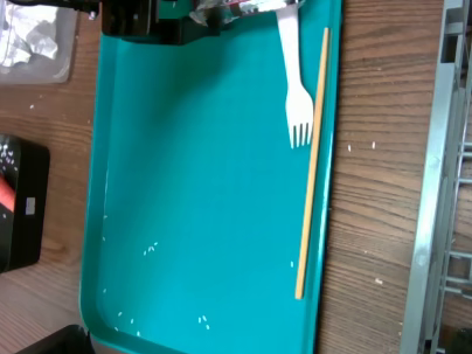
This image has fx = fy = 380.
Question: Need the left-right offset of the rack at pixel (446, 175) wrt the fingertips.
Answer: right 10.2 centimeters

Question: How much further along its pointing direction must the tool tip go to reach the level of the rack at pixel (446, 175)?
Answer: 13.4 centimeters

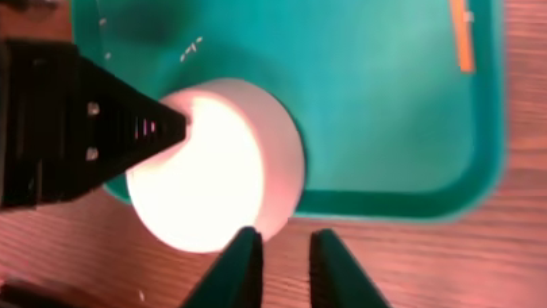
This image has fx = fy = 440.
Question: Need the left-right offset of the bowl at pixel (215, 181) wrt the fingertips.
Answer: left 4.1 centimeters

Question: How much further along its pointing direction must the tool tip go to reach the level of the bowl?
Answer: 14.1 centimeters

